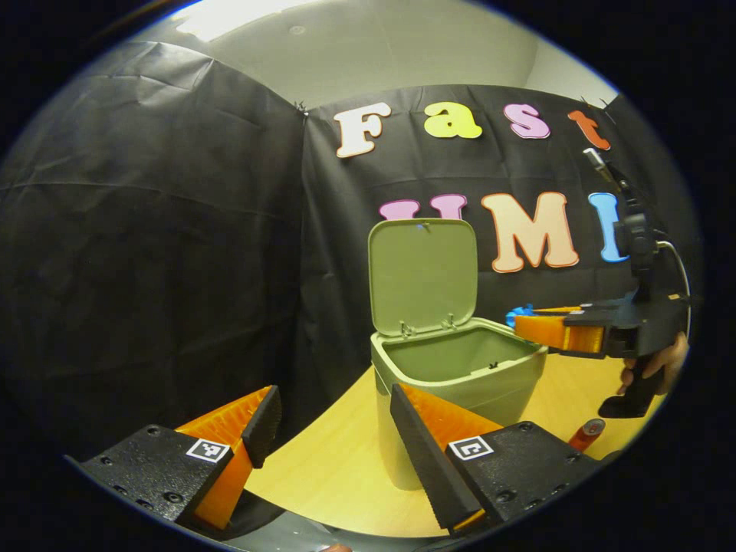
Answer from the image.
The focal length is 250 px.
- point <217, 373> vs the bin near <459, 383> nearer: The bin near <459, 383>.
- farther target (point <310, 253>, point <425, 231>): Point <310, 253>.
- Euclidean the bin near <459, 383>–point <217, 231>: 596 millimeters.
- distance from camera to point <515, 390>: 211 millimeters.
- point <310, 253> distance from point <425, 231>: 669 millimeters.
